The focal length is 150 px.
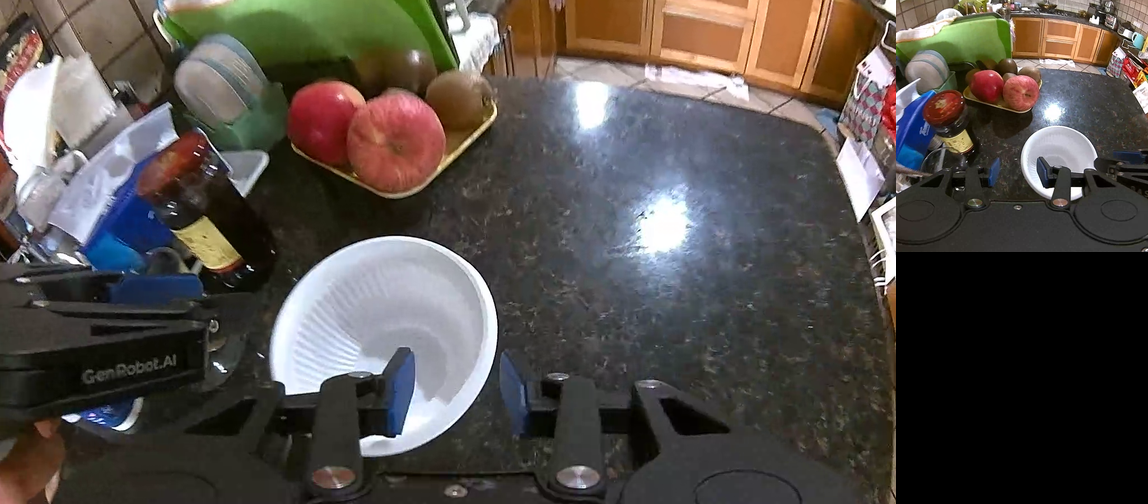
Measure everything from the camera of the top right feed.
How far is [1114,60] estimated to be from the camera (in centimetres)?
170.4

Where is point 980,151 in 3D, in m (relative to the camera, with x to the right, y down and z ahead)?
(-0.078, 0.047, 0.263)

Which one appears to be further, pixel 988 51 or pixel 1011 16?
pixel 1011 16

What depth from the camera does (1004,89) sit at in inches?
11.17

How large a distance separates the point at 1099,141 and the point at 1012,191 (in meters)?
0.208

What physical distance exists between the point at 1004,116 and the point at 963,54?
0.255m

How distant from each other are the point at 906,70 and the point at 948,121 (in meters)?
0.254

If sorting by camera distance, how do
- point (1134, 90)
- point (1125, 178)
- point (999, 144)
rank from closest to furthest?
point (1125, 178), point (999, 144), point (1134, 90)

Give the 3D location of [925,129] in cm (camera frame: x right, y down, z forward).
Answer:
(-15.9, 0.5, 20.0)

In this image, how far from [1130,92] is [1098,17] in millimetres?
2114

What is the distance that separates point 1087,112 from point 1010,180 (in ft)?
0.783

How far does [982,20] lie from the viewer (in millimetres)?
274

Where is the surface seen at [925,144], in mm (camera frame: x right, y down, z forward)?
(-156, 30, 195)

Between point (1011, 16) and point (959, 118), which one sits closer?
point (959, 118)

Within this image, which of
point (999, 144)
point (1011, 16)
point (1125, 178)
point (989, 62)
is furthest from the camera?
point (1011, 16)

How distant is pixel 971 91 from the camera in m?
0.299

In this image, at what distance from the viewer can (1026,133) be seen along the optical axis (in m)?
0.290

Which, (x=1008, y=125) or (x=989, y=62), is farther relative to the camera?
(x=989, y=62)

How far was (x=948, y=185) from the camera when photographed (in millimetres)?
71

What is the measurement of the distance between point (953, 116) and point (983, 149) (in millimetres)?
116

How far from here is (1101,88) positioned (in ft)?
1.274

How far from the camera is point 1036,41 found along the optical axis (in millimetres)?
1937

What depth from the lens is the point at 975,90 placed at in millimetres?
291
